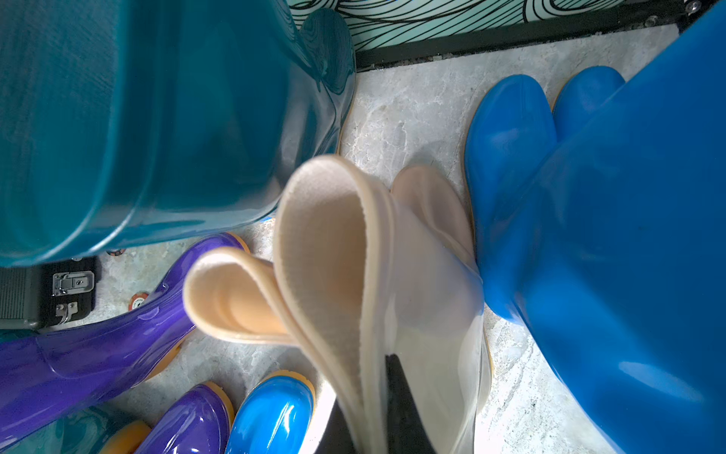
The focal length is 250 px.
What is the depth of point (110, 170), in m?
0.09
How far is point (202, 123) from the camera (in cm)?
11.3
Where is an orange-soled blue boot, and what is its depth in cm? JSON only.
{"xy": [276, 412], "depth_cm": 27.9}
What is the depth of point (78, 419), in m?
0.33
